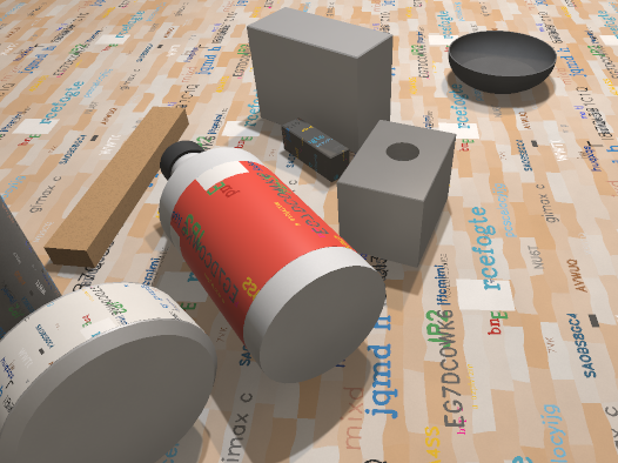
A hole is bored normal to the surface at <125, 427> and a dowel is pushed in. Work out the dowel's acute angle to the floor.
Approx. 0 deg
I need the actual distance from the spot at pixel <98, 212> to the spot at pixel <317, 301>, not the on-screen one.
Approx. 0.189 metres
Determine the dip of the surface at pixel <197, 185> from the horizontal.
Approx. 25 deg
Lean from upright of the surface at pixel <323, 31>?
Approx. 90 deg
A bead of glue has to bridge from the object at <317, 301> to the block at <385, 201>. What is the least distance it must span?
Approx. 0.020 metres
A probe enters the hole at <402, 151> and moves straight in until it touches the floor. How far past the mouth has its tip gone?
Approx. 0.011 metres
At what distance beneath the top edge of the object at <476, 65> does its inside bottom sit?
Approx. 0.020 metres
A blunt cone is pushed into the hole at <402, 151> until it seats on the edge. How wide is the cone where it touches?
Approx. 0.020 metres
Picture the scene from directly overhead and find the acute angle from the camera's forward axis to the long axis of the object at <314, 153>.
Approx. 34 deg
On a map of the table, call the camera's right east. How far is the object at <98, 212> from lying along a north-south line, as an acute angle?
Approx. 15 deg
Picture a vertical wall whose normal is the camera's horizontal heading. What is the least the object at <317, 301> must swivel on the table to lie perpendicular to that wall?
Approx. 28 deg
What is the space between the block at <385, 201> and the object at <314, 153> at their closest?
Approx. 0.023 metres
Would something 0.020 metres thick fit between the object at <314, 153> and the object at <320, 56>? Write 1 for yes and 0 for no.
0
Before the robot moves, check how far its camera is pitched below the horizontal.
Approx. 41 deg
